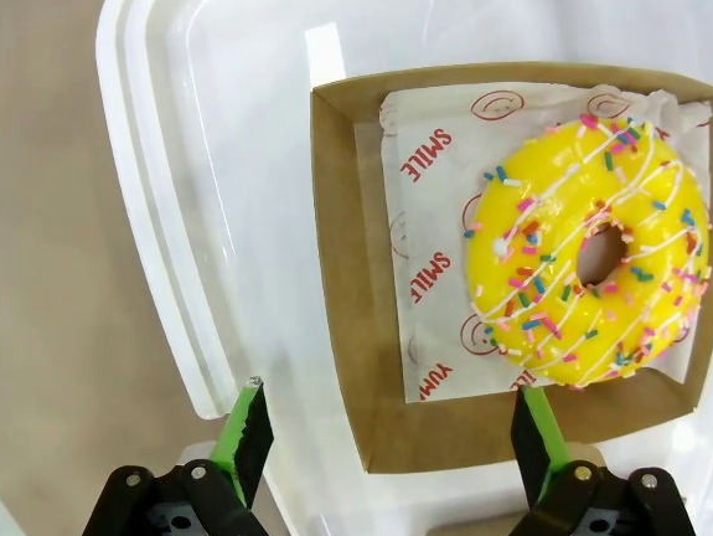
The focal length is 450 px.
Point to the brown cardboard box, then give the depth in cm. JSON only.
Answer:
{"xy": [346, 281], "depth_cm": 14.6}

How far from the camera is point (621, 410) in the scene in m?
0.154

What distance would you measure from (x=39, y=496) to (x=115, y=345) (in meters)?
0.166

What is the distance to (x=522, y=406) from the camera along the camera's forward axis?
12.7cm

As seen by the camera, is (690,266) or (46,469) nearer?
(690,266)

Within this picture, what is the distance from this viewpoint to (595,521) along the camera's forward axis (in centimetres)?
8.2

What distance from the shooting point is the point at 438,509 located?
19.5 centimetres

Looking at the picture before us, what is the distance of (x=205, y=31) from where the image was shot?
5.34 inches

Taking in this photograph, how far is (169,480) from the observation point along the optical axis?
0.097 m

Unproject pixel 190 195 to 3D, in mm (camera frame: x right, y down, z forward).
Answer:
(-58, -26, 150)

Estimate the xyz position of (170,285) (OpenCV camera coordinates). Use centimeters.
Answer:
(-6.3, 0.6, 14.5)

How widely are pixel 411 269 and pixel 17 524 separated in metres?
0.360

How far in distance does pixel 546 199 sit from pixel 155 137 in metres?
0.125

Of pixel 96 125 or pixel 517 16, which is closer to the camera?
pixel 517 16

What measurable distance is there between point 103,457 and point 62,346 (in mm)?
68

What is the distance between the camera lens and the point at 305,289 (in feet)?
0.544

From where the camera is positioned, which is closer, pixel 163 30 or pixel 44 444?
pixel 163 30

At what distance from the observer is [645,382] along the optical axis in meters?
0.159
